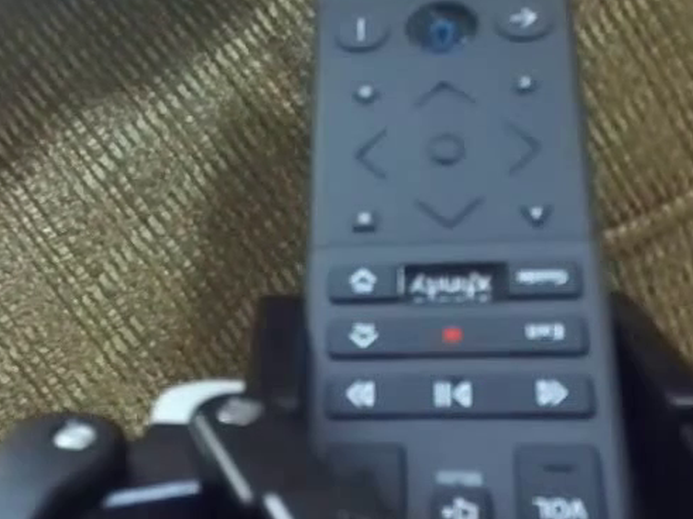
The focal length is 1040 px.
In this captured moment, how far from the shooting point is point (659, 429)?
13.9 centimetres

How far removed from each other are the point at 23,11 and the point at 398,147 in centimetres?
16.7

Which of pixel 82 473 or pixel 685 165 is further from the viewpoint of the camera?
pixel 685 165

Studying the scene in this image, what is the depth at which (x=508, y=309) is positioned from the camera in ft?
0.49

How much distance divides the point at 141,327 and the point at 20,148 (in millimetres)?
60

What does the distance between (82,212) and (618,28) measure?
0.505 ft

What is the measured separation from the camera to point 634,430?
147 millimetres

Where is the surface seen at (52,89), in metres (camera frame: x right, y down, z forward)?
(-0.081, -0.047, 0.280)

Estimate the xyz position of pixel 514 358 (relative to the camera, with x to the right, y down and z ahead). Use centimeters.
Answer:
(2.3, 1.4, 14.6)

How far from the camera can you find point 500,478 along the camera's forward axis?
0.14m

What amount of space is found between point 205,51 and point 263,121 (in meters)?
0.03

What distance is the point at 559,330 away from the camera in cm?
14.8

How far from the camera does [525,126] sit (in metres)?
0.16

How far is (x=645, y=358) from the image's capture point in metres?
0.15

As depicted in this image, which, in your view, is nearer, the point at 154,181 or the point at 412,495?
the point at 412,495

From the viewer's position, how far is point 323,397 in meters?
0.14

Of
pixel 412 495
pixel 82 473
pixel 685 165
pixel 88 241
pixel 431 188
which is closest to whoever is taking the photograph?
pixel 82 473

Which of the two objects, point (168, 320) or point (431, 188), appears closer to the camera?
point (431, 188)

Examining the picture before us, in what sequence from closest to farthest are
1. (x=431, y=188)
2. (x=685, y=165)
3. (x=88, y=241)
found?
(x=431, y=188) → (x=88, y=241) → (x=685, y=165)

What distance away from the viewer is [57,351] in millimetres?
272

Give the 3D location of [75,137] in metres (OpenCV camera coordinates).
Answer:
(-0.074, -0.033, 0.276)

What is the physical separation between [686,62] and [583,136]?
147 mm

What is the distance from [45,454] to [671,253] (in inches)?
8.99
